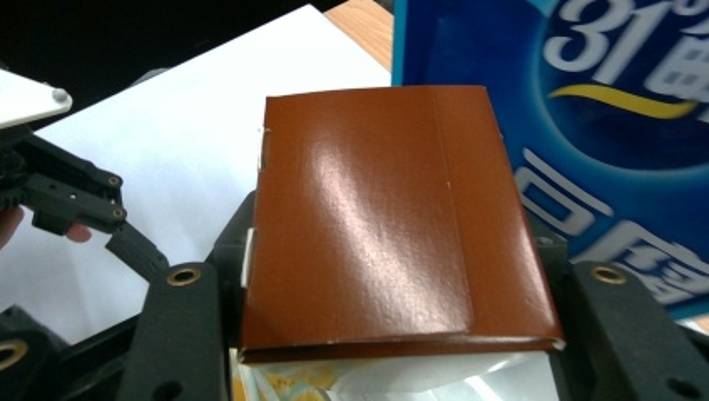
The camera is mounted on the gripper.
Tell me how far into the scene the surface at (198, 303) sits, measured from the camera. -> approx. 64mm
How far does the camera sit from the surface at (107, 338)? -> approx. 69mm
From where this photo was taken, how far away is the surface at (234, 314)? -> approx. 75mm
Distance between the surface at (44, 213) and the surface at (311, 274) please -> approx. 217mm
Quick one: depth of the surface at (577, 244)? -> approx. 144mm
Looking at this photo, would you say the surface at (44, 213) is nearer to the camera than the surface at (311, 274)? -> no
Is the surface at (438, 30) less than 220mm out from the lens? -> yes
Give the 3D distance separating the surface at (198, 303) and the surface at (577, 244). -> approx. 142mm
